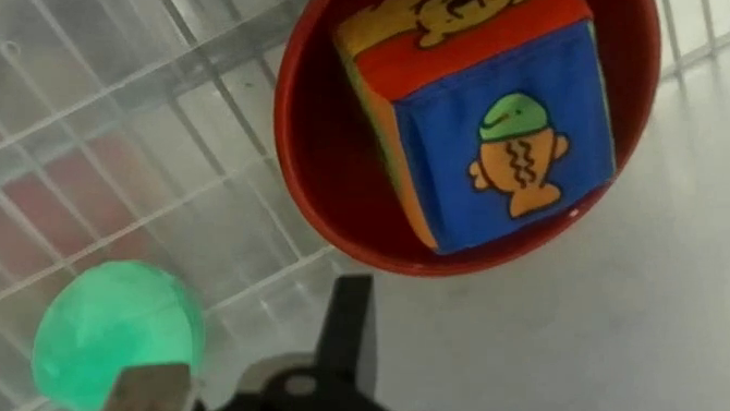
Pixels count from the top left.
**Which one's nearer, the multicoloured picture cube at pixel (485, 104) or the spot at pixel (119, 333)?**
multicoloured picture cube

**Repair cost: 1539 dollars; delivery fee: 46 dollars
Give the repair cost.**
1539 dollars

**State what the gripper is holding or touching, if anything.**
The gripper doesn't appear to be holding anything.

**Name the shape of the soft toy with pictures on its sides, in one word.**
Cube

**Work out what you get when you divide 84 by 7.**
Dividing 84 by 7 gives 12.

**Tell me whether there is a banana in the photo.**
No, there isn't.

